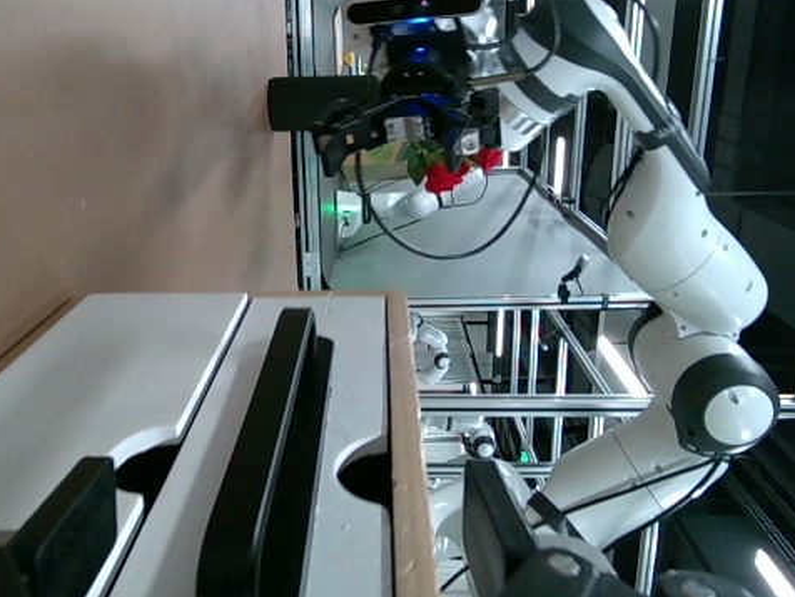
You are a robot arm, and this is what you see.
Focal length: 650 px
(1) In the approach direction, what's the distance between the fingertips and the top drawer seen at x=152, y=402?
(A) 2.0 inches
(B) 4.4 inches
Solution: B
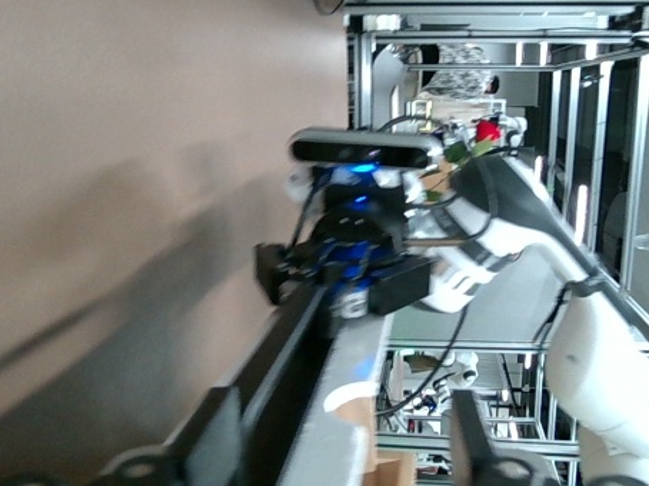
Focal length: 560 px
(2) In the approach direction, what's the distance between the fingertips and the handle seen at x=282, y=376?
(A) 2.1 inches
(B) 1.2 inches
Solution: A
